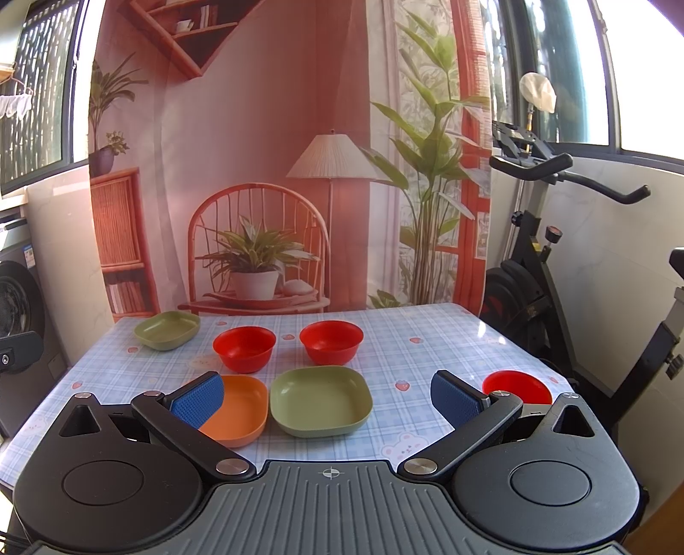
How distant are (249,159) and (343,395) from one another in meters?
0.66

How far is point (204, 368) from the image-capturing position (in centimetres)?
58.0

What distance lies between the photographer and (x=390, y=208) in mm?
893

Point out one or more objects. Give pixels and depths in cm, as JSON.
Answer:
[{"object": "exercise bike", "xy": [539, 275], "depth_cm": 83.2}, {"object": "green plate", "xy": [321, 401], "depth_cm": 49.3}, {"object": "checked tablecloth", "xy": [411, 342], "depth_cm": 66.7}, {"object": "orange plate", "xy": [240, 410], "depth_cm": 46.7}, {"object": "printed backdrop", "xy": [274, 171], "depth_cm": 82.1}]

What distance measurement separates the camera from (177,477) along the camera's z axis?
0.165 ft

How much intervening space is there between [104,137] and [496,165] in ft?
3.72

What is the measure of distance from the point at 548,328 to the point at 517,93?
115.9 centimetres

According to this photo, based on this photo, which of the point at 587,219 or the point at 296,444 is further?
the point at 587,219

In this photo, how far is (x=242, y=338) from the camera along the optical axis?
62.4 centimetres

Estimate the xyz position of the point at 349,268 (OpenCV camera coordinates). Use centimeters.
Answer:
(6.9, -9.0, 96.2)

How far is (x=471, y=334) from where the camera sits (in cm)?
68.6

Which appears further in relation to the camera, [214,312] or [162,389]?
[214,312]

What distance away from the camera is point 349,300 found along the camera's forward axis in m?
1.00

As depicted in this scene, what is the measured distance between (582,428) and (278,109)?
901 mm

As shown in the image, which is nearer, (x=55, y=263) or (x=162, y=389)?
(x=162, y=389)

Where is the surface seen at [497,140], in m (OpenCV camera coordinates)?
(0.538, -0.498, 0.817)

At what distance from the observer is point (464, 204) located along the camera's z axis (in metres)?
0.90

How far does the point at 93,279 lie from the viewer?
1206mm
